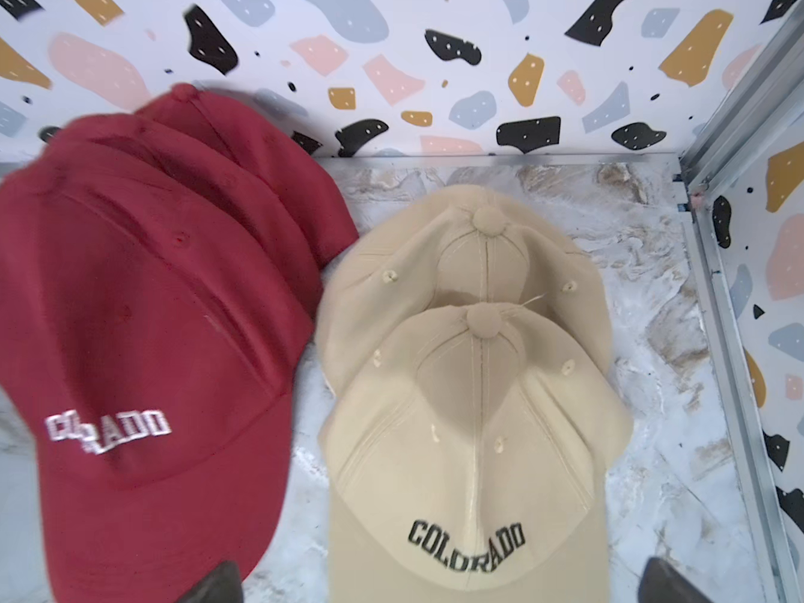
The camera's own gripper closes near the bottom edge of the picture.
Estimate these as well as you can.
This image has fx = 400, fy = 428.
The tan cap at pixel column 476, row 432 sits 98 mm from the gripper's fingertips.
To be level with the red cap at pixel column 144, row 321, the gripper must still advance 135 mm.
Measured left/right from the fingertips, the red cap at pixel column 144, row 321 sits 161 mm to the left.
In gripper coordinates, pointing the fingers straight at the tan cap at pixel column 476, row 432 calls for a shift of 15 mm to the right and 29 mm down.
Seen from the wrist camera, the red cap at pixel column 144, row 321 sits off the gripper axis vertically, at 5 mm up.
